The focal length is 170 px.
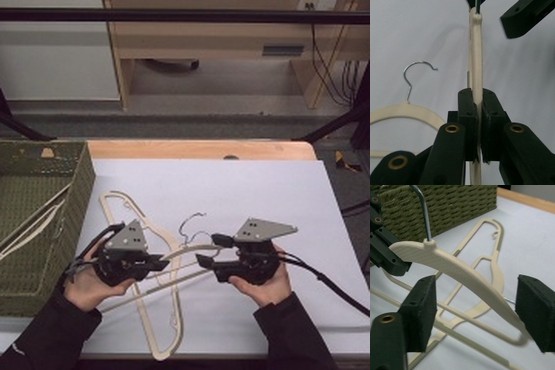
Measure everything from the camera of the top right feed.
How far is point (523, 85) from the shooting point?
0.255 metres

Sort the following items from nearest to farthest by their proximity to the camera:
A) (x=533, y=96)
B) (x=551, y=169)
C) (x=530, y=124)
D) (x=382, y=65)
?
(x=551, y=169)
(x=530, y=124)
(x=533, y=96)
(x=382, y=65)

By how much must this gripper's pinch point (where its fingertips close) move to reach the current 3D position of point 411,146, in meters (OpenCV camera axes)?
(-0.068, 0.059, 0.088)

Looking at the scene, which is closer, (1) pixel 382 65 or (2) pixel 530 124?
(2) pixel 530 124

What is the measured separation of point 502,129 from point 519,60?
0.228 metres

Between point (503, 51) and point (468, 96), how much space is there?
0.715 ft

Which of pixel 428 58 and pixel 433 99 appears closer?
pixel 433 99

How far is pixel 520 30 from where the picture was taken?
0.116 meters

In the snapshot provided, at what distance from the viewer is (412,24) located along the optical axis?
1.075 ft

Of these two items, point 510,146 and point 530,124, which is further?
point 530,124

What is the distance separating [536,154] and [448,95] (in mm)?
191

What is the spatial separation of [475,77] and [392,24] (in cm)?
30.6

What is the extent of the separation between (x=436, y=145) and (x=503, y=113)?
0.036m

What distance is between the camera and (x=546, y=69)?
0.273 meters

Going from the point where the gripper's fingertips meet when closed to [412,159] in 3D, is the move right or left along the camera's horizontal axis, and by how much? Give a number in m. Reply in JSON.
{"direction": "left", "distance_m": 0.024}

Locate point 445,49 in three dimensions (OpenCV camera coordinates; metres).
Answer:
(-0.029, -0.075, 0.292)

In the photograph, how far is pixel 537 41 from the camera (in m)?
0.307

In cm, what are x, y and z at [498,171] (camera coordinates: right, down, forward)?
(4.0, 8.9, 18.9)

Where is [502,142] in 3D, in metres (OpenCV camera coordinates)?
(0.017, 0.022, 0.074)

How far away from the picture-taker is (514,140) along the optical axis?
0.066 m

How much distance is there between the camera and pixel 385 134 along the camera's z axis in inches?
8.23

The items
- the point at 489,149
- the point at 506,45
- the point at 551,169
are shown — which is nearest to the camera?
the point at 551,169

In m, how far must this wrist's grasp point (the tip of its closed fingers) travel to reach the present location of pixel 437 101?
0.130

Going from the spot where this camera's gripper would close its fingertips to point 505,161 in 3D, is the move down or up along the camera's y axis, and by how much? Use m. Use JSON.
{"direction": "down", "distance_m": 0.023}

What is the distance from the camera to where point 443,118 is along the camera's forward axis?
22.4cm

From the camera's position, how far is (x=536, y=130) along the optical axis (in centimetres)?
21.7

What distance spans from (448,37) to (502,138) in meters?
0.270
